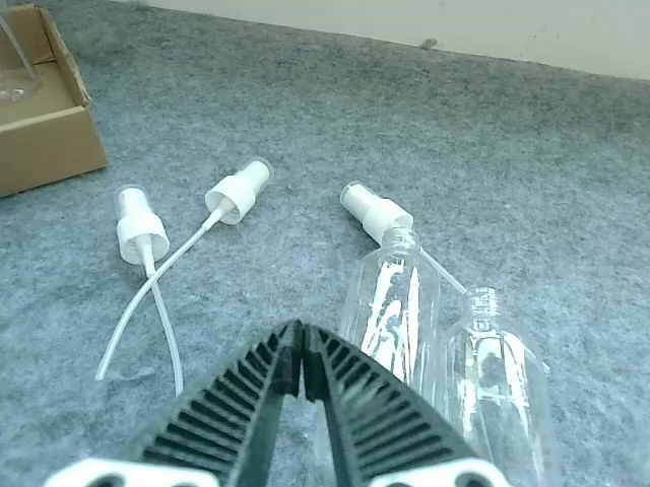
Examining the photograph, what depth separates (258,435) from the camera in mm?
90

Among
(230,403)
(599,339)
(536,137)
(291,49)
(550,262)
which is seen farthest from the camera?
(291,49)

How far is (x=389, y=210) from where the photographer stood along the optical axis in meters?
0.243

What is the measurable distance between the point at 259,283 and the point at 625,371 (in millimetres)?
178

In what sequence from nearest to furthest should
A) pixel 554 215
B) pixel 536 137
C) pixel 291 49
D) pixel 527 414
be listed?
pixel 527 414 < pixel 554 215 < pixel 536 137 < pixel 291 49

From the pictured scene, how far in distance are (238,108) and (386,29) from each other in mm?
168

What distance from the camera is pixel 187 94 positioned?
13.38 inches

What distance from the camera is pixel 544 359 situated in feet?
0.702

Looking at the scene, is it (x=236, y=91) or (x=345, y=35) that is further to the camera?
(x=345, y=35)

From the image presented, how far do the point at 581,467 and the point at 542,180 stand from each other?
0.591 ft

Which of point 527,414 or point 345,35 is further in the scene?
point 345,35

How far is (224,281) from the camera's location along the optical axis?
9.11 inches

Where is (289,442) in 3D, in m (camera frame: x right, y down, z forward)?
(-0.019, 0.079, 0.182)

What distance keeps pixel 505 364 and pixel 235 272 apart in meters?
0.135

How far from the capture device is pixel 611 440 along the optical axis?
7.51 inches

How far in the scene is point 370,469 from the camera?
7.8 cm

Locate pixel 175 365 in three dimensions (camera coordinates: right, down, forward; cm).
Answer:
(-7.0, 5.3, 19.8)

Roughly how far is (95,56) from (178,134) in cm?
13.0

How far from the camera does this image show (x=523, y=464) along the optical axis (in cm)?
15.1

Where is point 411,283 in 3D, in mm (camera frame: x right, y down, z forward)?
(32, 17, 198)

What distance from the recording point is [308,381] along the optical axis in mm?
118

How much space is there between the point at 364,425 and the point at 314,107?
288mm

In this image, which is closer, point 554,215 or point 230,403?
point 230,403
